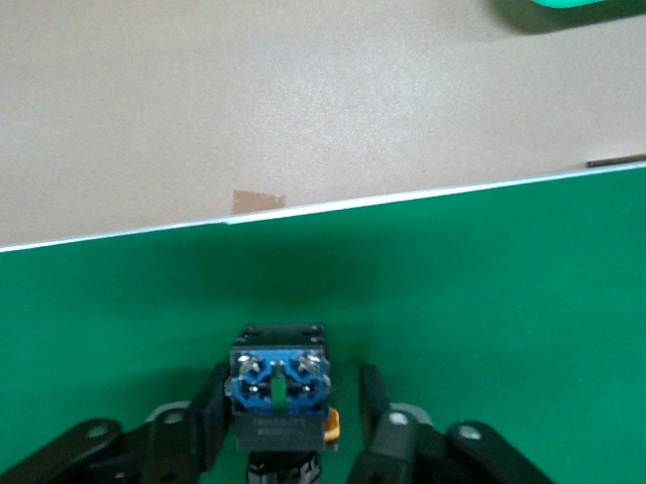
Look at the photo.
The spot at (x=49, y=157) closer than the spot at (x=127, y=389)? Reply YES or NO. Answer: NO.
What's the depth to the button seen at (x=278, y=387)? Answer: Around 0.126 metres.
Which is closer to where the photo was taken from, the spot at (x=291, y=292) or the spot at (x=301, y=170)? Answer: The spot at (x=291, y=292).
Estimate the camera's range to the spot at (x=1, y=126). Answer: Around 0.215 metres.
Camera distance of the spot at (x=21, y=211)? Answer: Around 0.222 metres.
